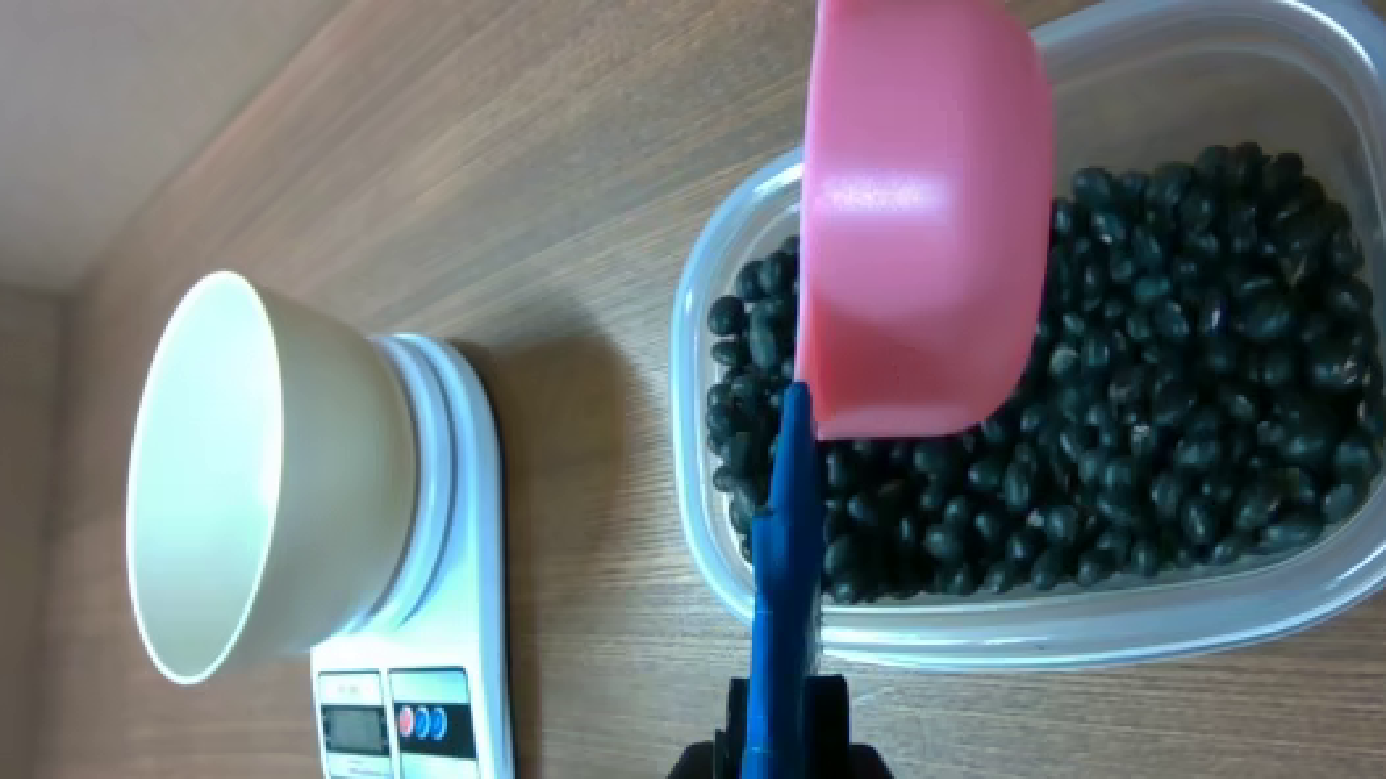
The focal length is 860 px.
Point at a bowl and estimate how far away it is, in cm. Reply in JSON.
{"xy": [287, 485], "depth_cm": 29.4}
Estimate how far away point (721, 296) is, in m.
0.21
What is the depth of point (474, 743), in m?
0.35
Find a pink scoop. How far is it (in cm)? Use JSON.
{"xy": [927, 193], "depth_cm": 12.0}
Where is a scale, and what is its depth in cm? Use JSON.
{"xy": [411, 669], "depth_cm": 38.0}
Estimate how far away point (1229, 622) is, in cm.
14.0
